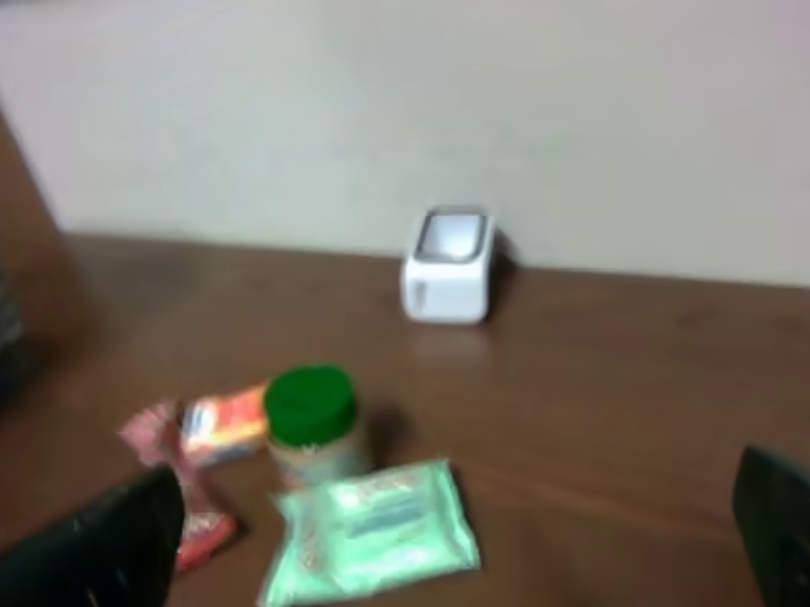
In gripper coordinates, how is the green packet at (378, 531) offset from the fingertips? Left 4.3 cm / down 19.6 cm / forward 17.3 cm.
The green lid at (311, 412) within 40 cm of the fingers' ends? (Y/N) Y.
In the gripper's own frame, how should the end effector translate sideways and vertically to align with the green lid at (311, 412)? Left 8.8 cm / down 13.7 cm.
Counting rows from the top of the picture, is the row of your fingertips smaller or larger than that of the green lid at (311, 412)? Larger.
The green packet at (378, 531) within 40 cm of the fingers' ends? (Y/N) Y.
